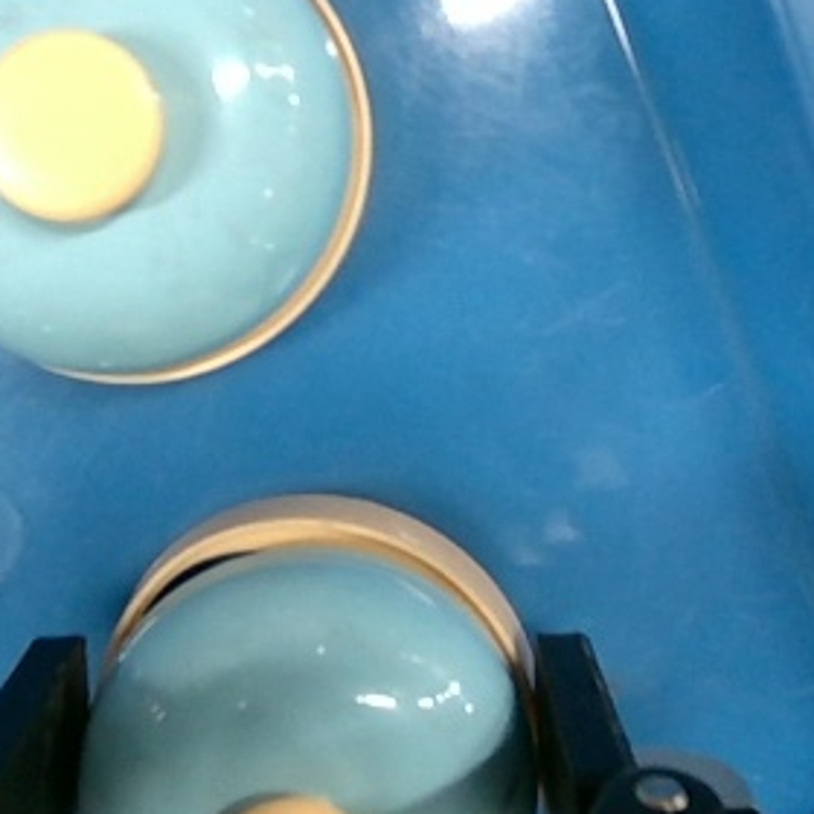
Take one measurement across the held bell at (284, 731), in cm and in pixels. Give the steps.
True size: about 5.3 cm
Edges: (88, 731), (530, 731)
Apparent size = 530 - 88 = 442 px
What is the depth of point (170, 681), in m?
0.130
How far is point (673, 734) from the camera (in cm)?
16.6
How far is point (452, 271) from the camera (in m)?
0.161
